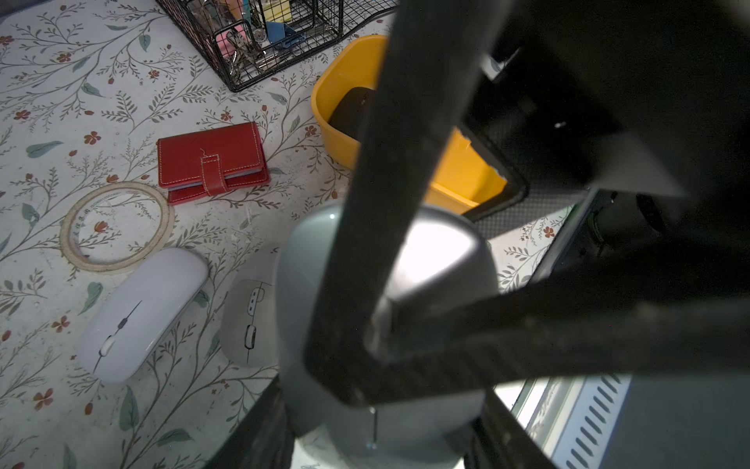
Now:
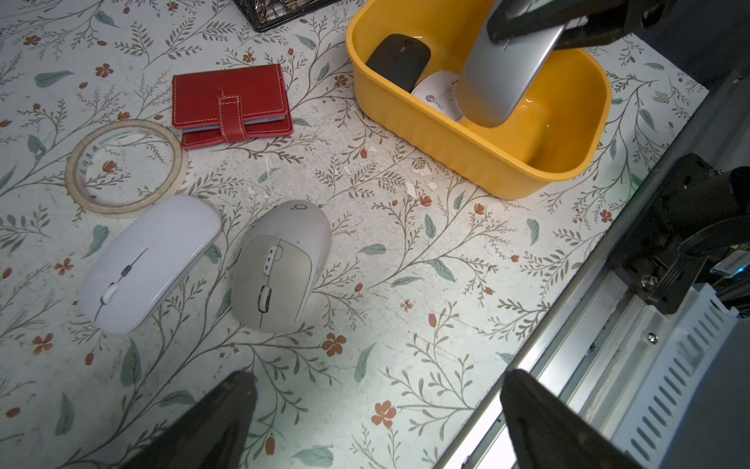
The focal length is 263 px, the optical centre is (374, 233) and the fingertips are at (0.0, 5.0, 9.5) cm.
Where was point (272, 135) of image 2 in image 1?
[251, 185]
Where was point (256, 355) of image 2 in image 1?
[245, 388]
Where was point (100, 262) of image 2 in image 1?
[97, 317]
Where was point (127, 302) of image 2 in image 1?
[124, 352]
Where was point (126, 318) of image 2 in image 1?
[124, 367]
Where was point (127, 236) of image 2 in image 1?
[121, 290]
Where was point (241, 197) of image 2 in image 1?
[225, 244]
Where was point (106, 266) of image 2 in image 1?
[102, 320]
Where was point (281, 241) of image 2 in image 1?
[263, 283]
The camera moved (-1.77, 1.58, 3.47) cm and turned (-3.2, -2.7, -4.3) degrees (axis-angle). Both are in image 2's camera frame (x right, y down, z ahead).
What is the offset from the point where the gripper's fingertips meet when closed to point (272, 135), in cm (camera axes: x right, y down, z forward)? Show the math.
Same point in image 1: (251, 185)
Lens distortion: small, but non-square pixels can throw off triangulation
Depth by eye ≈ 25.9 cm
Right of the camera ≈ -10.0 cm
Down from the camera ≈ -9.1 cm
From the fingertips = (right, down, depth) − fingertips = (-10.0, -9.1, 25.9) − (0.0, 5.0, 9.5) = (-10.0, -14.1, 16.4) cm
Is that point where the fingertips would close? no
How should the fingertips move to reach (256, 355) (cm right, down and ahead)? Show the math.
Same point in image 1: (245, 388)
Lens distortion: small
Without the rotation = (245, 388) rotated by (3.2, 2.7, 4.3) degrees = (253, 357)
Shift in x = 253 − 256 = -3 px, too small to triangulate
Depth by eye ≈ 20.8 cm
Right of the camera ≈ -9.4 cm
Down from the camera ≈ 9.0 cm
From the fingertips = (right, down, depth) − fingertips = (-9.4, 9.0, 20.8) − (0.0, 5.0, 9.5) = (-9.4, 4.0, 11.3) cm
Is that point where the fingertips would close? no
